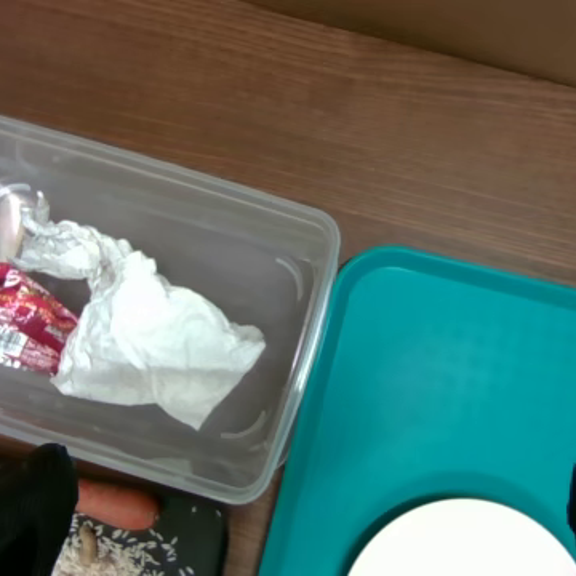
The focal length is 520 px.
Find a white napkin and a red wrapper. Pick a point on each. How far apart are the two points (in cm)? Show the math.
White napkin: pixel (157, 351), depth ≈ 37.6 cm
Red wrapper: pixel (23, 322), depth ≈ 38.1 cm
Difference in the image plane ≈ 10.3 cm
Depth difference = 38.1 - 37.6 = 0.5 cm
Total distance = √(difference in the image plane² + depth difference²) = √(10.3² + 0.5²) = 10.3 cm
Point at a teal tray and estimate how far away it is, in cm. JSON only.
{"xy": [495, 373], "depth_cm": 41.3}
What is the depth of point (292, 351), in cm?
41.1
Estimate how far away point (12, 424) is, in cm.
35.1
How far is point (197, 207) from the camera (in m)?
0.40
